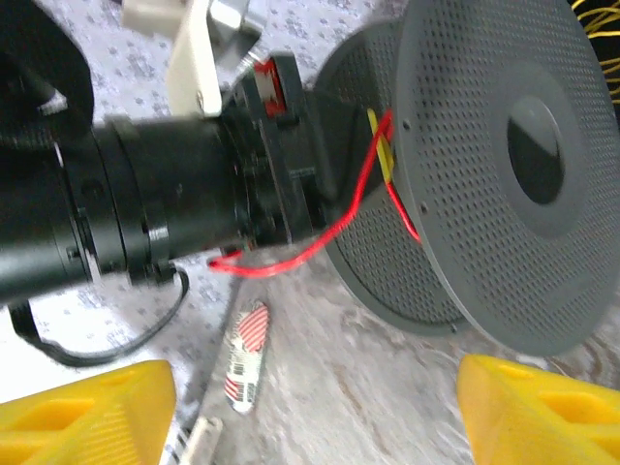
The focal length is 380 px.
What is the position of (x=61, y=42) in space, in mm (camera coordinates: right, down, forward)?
(-66, -50, 98)

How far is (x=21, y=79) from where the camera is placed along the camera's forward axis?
0.091 metres

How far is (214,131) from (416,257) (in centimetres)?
13.5

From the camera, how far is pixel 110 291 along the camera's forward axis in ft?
2.118

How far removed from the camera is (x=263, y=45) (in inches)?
28.89

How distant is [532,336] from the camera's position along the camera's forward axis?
0.524 ft

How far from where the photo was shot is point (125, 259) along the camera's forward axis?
128 millimetres

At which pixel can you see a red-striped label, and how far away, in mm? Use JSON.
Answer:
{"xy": [247, 354], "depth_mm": 563}

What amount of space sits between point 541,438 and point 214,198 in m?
0.114

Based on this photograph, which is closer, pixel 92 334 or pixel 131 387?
pixel 131 387

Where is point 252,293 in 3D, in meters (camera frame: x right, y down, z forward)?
(-0.105, 0.107, 0.672)

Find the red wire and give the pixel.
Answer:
(332, 231)

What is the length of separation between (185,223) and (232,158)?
0.030m

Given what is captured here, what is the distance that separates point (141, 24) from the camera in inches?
6.46

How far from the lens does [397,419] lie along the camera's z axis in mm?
360

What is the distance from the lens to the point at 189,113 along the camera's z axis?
0.157m

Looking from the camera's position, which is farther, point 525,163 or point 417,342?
point 417,342

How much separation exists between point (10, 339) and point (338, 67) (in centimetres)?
64.6

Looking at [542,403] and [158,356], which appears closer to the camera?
[542,403]

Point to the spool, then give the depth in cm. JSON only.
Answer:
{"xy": [504, 174], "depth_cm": 16.1}
